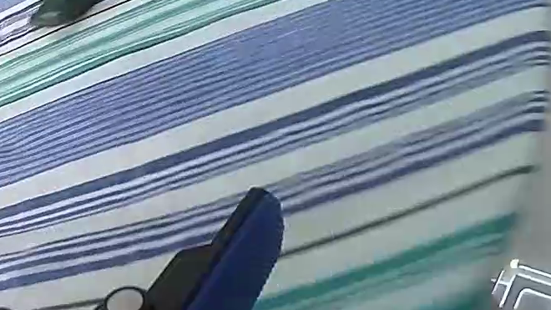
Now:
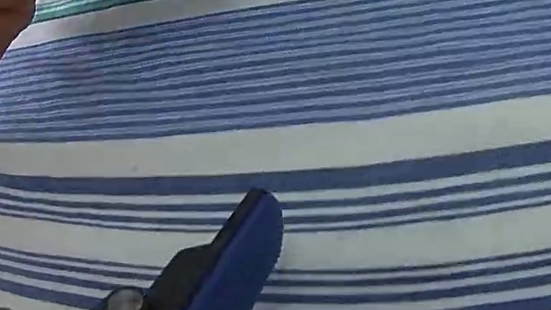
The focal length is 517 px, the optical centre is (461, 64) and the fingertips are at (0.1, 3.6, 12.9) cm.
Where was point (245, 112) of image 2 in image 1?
[71, 153]
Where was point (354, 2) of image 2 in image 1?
[143, 72]
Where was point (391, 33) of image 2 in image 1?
[159, 86]
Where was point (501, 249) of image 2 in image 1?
[199, 202]
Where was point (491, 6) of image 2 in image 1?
[219, 57]
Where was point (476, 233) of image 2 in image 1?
[189, 195]
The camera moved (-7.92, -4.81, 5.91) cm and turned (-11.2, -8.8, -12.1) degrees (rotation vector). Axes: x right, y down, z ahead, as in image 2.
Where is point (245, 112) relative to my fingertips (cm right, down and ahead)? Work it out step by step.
Match in image 1: (71, 153)
Lens distortion: large, but it has little effect on this depth
Without the rotation = (71, 153) rotated by (11.2, 8.8, 12.1) degrees = (184, -20)
Shift in y = -20 - 112 = -132 px
Pixels from centre = -20 - 64 = -84 px
Depth = (focal length * move down - pixels from centre * move ahead) / shift = (517 * (-4.81) - (-84) * 5.91) / (-132) = (-2486.77 - (-496.44)) / (-132) = -1990.33 / (-132) = 15.1 cm
Right of the camera ~ -6.8 cm
Down from the camera ~ 1.5 cm
From the fingertips = (right, down, depth) - fingertips = (-6.8, 1.5, 15.1) - (0.1, 3.6, 12.9) = (-6.9, -2.1, 2.2) cm
Between the fingers? no
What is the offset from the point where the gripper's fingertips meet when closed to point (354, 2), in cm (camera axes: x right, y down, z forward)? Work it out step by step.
Match in image 1: (143, 72)
Lens distortion: too large to triangulate
Depth by eye ~ 17.3 cm
Right of the camera = (x - centre x) * depth / focal length = (354 - 461) * 17.3 / 517 = -3.6 cm
Down from the camera = (y - centre y) * depth / focal length = (2 - 64) * 17.3 / 517 = -2.1 cm
From the fingertips = (right, down, depth) - fingertips = (-3.6, -2.1, 17.3) - (0.1, 3.6, 12.9) = (-3.7, -5.7, 4.4) cm
Between the fingers? no
